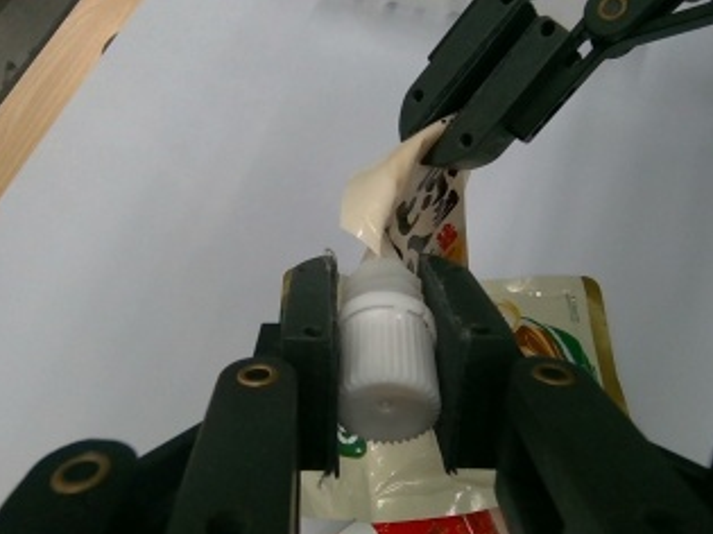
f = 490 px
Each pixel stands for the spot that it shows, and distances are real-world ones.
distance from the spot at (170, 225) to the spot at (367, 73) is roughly 0.18 metres
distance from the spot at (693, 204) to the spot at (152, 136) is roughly 0.36 metres
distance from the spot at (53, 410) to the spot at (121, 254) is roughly 0.10 metres
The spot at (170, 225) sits 0.32 metres from the camera.
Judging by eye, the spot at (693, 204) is 0.30 metres from the camera.
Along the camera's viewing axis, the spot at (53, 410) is 0.28 metres out.
